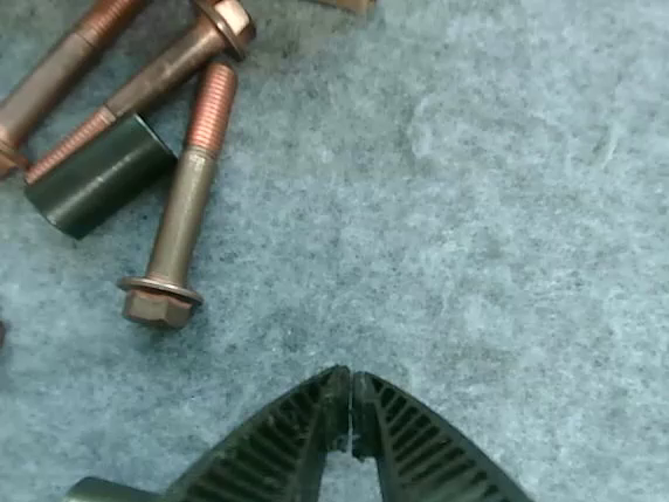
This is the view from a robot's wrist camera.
If this photo were flipped upside down, would the dark cylinder at x=125, y=160 appear below the long bolt at x=225, y=26?
no
Quick one: tapping the copper-coloured bolt at x=45, y=87 to move it farther from the long bolt at x=225, y=26. left or right side, as seen in the image?
right
In image coordinates where x increases rightward, what sign, positive or negative, does the horizontal displacement from the long bolt at x=225, y=26 to the copper-coloured bolt at x=45, y=87 have?
negative
